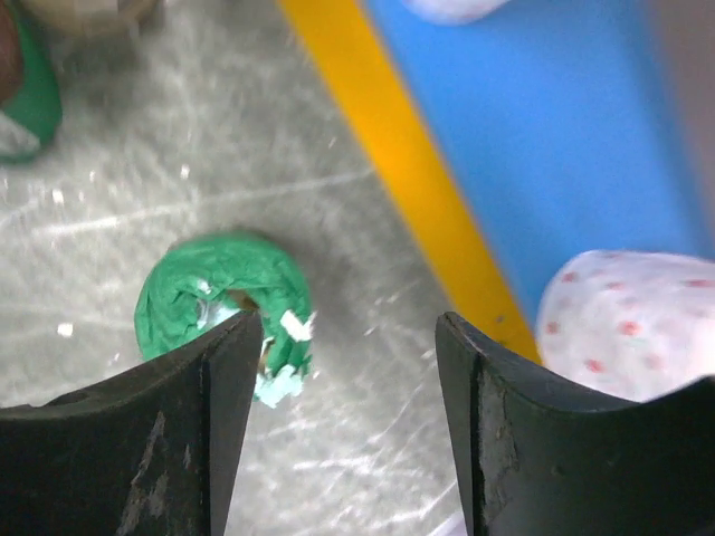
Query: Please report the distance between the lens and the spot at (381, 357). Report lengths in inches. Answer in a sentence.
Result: From where the picture was taken, the spot at (381, 357) is about 18.0 in away.
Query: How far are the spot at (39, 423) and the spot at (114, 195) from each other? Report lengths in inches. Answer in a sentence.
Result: Between the spot at (39, 423) and the spot at (114, 195), the distance is 14.0 in.
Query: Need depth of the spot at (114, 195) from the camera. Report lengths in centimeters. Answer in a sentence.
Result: In this image, the depth of the spot at (114, 195) is roughly 35.0 cm.
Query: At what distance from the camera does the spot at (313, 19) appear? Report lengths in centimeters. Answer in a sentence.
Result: In this image, the depth of the spot at (313, 19) is roughly 37.2 cm.
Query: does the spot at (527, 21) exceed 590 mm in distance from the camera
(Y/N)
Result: N
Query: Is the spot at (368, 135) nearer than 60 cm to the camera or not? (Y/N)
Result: Y
